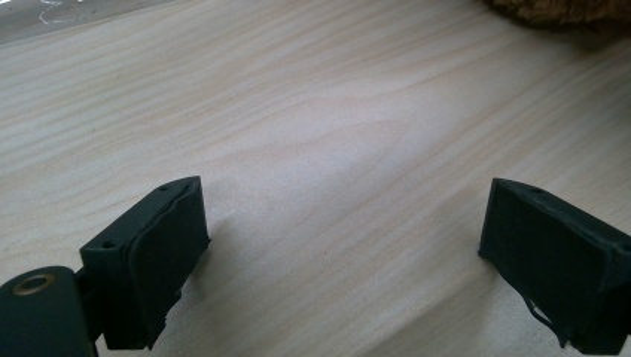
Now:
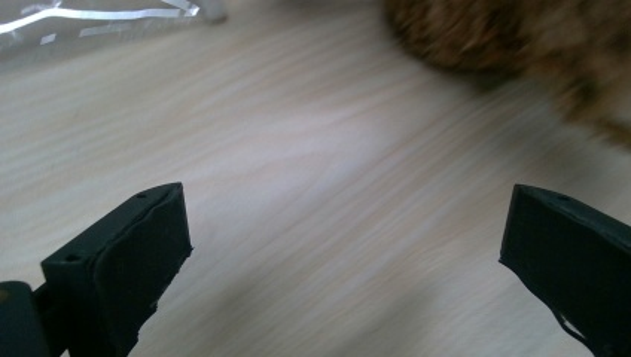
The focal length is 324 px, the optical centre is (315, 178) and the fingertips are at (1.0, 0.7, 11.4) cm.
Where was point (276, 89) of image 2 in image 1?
[339, 49]
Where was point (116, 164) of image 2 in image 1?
[162, 129]
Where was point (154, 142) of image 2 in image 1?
[202, 105]
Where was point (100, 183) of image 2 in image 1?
[144, 149]
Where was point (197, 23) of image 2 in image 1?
out of view
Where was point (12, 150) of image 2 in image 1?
[53, 112]
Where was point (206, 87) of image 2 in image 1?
[259, 46]
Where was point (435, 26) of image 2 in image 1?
out of view
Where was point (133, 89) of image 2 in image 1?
[179, 49]
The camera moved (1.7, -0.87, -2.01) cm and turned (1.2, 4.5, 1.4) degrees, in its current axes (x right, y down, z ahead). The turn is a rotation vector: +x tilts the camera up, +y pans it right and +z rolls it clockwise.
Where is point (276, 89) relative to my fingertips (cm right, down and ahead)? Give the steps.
In image 1: (339, 49)
Lens distortion: small
Without the rotation = (339, 49) rotated by (-1.2, -4.5, -1.4) degrees = (310, 57)
Disparity in x = 310 - 276 = 34 px
Pixels from centre = 310 - 315 = -5 px
Depth = (focal length * move right - pixels from centre * move ahead) / disparity = (324 * 1.7 - (-5) * (-2.01)) / 34 = (550.8 - 10.05) / 34 = 540.75 / 34 = 15.9 cm
Right of the camera = (x - centre x) * depth / focal length = (276 - 315) * 15.9 / 324 = -1.9 cm
Down from the camera = (y - centre y) * depth / focal length = (89 - 178) * 15.9 / 324 = -4.4 cm
Offset = (right, down, depth) - fingertips = (-1.9, -4.4, 15.9) - (1.0, 0.7, 11.4) = (-2.9, -5.1, 4.5) cm
Would the fingertips close on that exact spot? no
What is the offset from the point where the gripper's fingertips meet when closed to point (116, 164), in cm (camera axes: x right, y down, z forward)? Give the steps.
In image 1: (162, 129)
Lens distortion: small
Without the rotation = (162, 129) rotated by (-1.2, -4.5, -1.4) degrees = (129, 138)
Disparity in y = 138 - 164 = -26 px
Pixels from centre = 138 - 178 = -40 px
Depth = (focal length * move down - pixels from centre * move ahead) / disparity = (324 * (-0.87) - (-40) * (-2.01)) / (-26) = (-281.88 - 80.4) / (-26) = -362.28 / (-26) = 13.9 cm
Right of the camera = (x - centre x) * depth / focal length = (116 - 315) * 13.9 / 324 = -8.5 cm
Down from the camera = (y - centre y) * depth / focal length = (164 - 178) * 13.9 / 324 = -0.6 cm
Offset = (right, down, depth) - fingertips = (-8.5, -0.6, 13.9) - (1.0, 0.7, 11.4) = (-9.5, -1.3, 2.5) cm
Would the fingertips close on that exact spot? no
